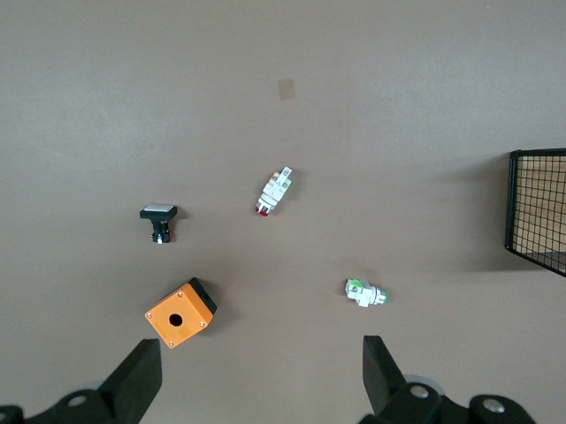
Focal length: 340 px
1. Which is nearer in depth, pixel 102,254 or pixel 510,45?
Pixel 510,45.
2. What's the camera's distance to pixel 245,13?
51.0 centimetres.
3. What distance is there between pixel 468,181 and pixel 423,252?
13.1 centimetres.
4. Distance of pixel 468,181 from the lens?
53.4 centimetres.
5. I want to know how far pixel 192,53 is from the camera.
52.4 centimetres.
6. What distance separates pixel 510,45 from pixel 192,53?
47.3 centimetres.
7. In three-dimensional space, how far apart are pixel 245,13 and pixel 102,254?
46.1 centimetres.
